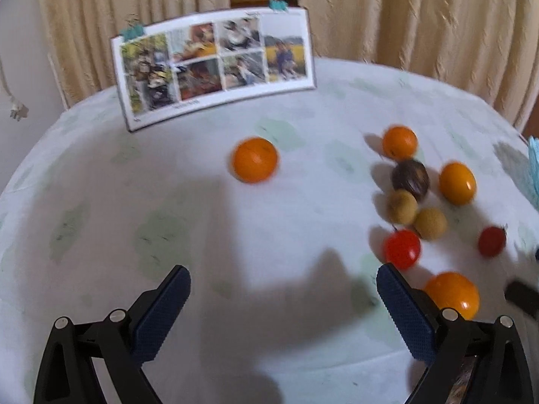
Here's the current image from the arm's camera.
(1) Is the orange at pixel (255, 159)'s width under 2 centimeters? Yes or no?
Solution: no
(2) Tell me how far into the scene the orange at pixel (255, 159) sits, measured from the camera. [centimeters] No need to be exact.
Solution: 18 centimeters
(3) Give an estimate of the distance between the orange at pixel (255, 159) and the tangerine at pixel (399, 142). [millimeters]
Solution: 142 millimeters
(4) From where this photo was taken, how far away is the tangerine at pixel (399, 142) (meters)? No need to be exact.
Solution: 0.21 meters
